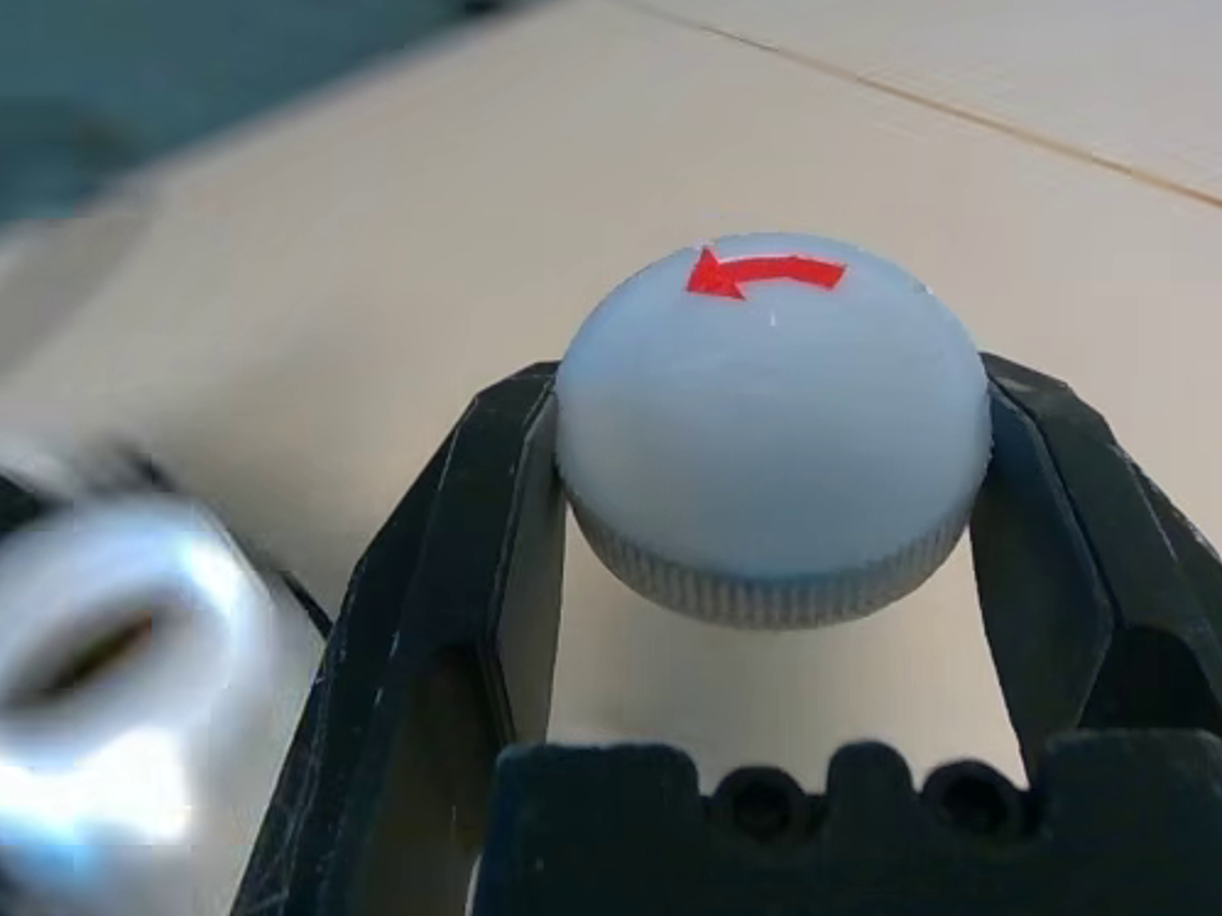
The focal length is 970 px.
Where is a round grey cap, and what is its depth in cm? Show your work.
Pixel: (775, 407)
Opposite edges: (557, 431), (990, 431)
Size in pixels = 990 - 557 = 433 px
Real size ≈ 5.0 cm
Depth = focal length * real size / size in pixels = 970 * 5.0 / 433 = 11.2 cm
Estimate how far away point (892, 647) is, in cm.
29.1
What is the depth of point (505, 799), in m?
0.062
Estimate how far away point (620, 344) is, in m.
0.116
